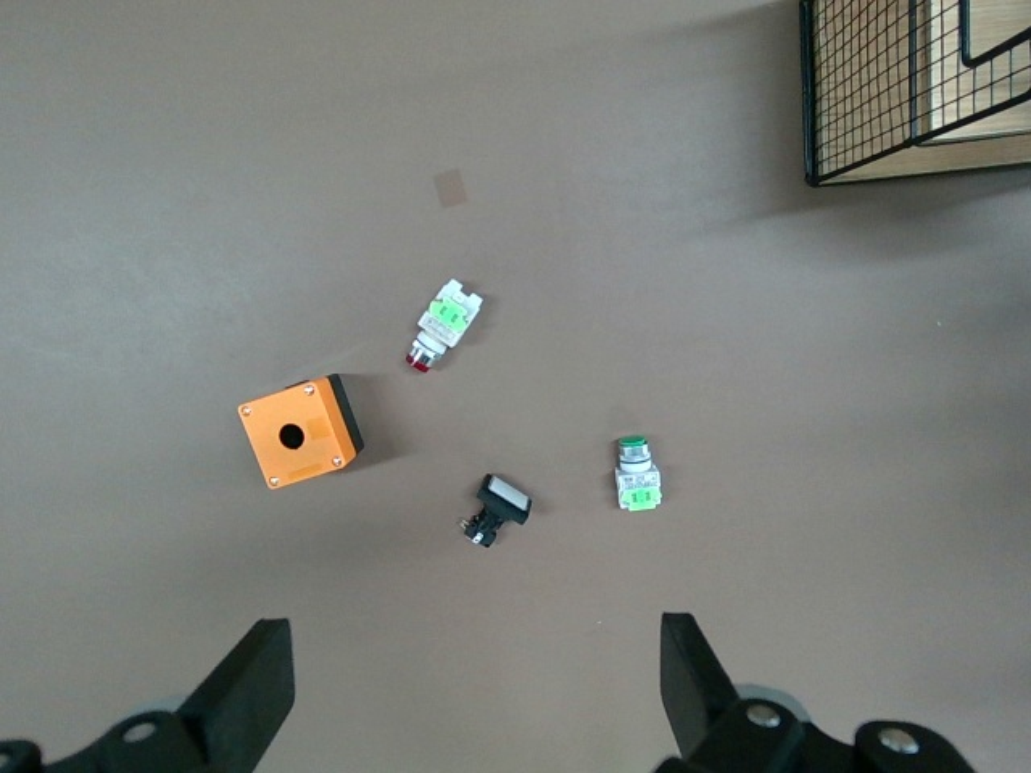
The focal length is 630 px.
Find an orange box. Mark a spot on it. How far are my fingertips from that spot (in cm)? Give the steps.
Where the fingertips would meet: pixel (481, 629), depth: about 16.4 cm
Orange box: pixel (302, 427), depth: about 52.1 cm
Ahead = object depth - fingertip depth = 52.1 - 16.4 = 35.7 cm
Right of the fingertips: about -17.2 cm
Down from the fingertips: about -3.4 cm
Total distance = sqrt(ahead^2 + right^2 + down^2) = sqrt(35.7^2 + (-17.2)^2 + (-3.4)^2) = 39.8 cm
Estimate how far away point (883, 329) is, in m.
0.559
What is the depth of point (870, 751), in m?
0.095
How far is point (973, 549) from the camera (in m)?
0.590
